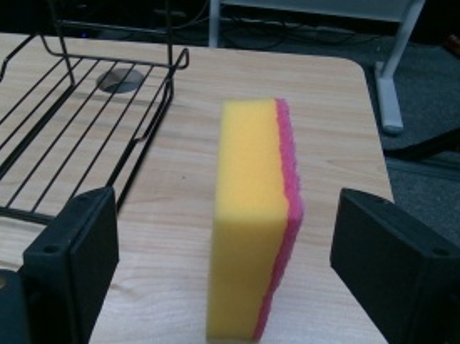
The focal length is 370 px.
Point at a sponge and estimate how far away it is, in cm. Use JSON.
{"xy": [258, 214], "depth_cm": 11.9}
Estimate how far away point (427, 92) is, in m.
1.484
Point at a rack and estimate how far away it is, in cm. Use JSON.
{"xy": [54, 144], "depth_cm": 31.3}
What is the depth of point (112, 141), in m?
0.315
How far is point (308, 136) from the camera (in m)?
0.314
